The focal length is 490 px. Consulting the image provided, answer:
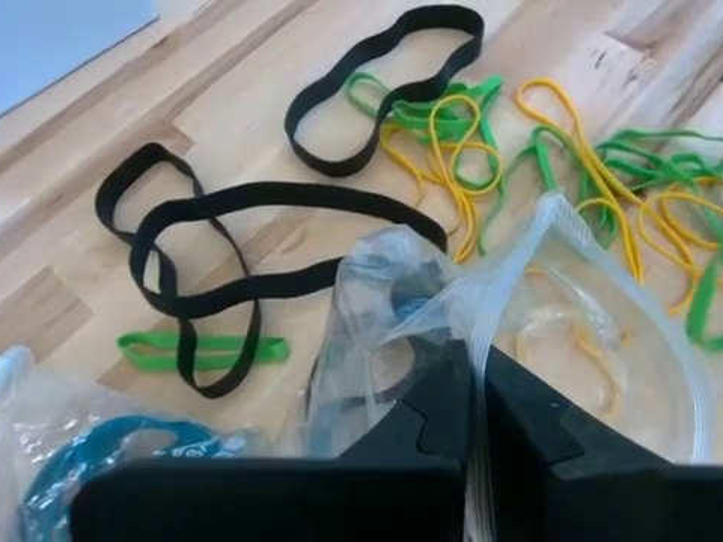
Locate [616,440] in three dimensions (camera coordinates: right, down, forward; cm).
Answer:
(3.2, 2.2, 5.9)

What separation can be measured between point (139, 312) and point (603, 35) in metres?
0.314

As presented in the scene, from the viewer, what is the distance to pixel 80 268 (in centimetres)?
26.9

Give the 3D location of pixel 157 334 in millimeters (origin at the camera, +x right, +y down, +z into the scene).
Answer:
(-98, 31, 244)

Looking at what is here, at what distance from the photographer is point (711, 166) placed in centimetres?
24.4

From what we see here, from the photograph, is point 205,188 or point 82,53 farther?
point 82,53

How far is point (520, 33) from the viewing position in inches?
11.82

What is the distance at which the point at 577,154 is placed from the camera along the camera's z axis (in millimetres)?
255

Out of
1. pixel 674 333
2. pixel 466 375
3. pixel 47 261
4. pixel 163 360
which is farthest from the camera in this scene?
pixel 47 261

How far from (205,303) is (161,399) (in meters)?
0.048

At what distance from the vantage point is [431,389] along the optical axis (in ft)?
0.247

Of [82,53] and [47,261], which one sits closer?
[47,261]

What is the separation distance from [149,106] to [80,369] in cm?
16.3

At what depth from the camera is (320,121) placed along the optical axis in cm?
29.0

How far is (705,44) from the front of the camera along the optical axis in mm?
279

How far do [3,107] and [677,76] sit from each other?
0.410 metres

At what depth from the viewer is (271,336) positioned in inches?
9.38
